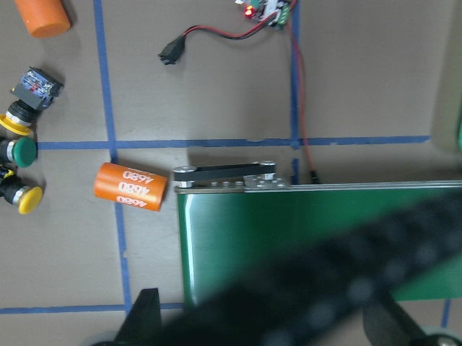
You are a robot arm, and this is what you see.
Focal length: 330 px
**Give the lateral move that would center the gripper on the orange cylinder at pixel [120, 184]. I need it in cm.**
15.0 centimetres left

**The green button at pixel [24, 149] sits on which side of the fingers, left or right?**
Left

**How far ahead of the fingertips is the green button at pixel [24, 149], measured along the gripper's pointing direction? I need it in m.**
0.259 metres

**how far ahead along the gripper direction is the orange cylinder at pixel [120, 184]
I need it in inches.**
9.8 inches

